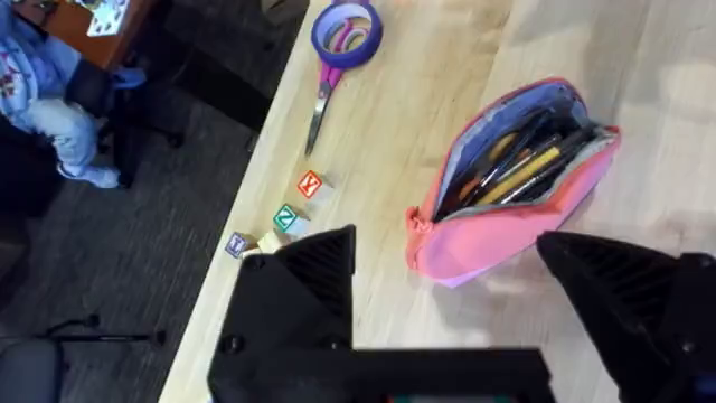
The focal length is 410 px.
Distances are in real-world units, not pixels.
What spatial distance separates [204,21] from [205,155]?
813mm

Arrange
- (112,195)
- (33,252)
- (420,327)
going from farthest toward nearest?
(33,252)
(112,195)
(420,327)

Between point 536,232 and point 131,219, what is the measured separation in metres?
2.27

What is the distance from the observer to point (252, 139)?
6.060 ft

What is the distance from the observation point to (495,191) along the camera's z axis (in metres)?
0.41

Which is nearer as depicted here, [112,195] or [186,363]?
[186,363]

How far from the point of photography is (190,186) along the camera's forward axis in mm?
2023

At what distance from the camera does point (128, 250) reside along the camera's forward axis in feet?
7.00

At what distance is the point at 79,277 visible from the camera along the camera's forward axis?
89.63 inches

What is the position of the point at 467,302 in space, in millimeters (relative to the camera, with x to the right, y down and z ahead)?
(118, 102, 430)

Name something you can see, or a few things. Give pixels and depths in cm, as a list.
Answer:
- bag (517,185): 39.8 cm

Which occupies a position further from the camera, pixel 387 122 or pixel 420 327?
pixel 387 122

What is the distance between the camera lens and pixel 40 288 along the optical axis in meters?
2.43

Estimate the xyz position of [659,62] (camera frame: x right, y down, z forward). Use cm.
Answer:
(29.9, -14.1, 40.1)

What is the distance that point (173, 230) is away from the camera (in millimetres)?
2008

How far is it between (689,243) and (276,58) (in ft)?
6.11

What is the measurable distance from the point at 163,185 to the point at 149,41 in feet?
3.36

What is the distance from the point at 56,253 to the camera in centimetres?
244.2
